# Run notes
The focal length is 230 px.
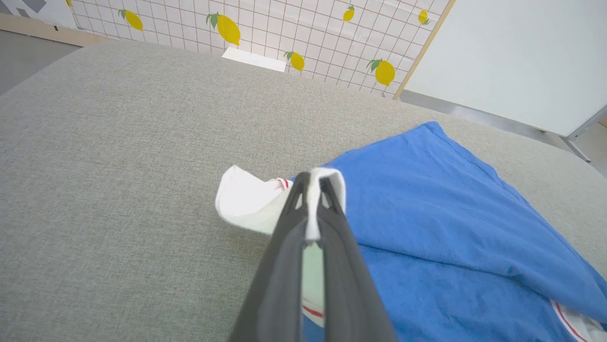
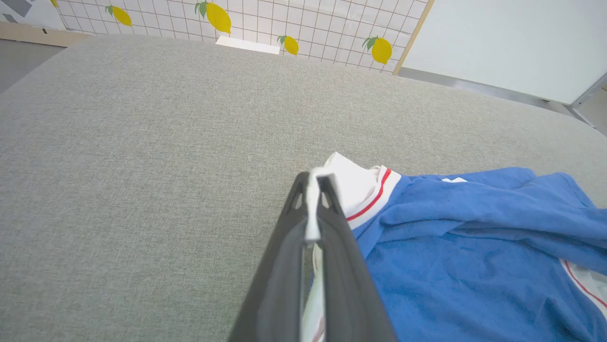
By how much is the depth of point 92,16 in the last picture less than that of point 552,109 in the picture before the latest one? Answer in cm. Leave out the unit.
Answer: 36.2
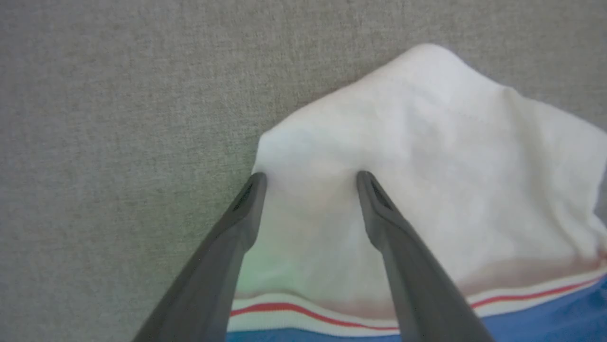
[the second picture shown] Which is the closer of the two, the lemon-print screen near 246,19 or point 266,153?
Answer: point 266,153
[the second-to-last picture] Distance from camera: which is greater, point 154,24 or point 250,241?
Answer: point 154,24
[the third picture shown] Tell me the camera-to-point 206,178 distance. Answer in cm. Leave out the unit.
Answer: 8.8
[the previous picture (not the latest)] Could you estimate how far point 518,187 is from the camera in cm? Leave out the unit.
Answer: 25.3
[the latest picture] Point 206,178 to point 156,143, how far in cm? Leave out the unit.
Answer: 2.4
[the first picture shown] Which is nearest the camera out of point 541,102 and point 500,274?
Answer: point 500,274
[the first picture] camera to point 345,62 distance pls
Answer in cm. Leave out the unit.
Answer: 87.6
